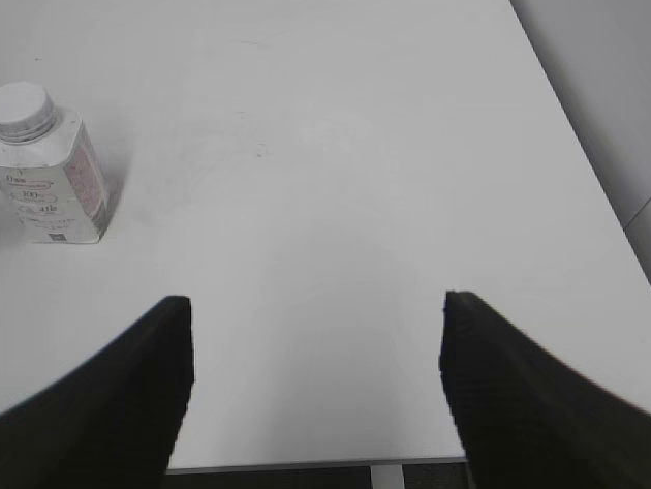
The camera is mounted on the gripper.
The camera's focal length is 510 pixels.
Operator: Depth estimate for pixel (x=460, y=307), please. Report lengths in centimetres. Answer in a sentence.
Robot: The range from the camera to pixel (x=460, y=307) is 11.0 centimetres.
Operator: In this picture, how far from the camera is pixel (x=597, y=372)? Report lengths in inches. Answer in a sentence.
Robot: Pixel (x=597, y=372) appears at a camera distance of 14.3 inches.
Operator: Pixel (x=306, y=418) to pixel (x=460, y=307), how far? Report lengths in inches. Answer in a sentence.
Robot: Pixel (x=306, y=418) and pixel (x=460, y=307) are 9.8 inches apart.
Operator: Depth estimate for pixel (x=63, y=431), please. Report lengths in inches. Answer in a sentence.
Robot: The distance between the lens and pixel (x=63, y=431) is 2.7 inches.
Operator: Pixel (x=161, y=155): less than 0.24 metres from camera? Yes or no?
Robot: no
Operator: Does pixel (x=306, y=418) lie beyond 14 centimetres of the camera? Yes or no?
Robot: yes
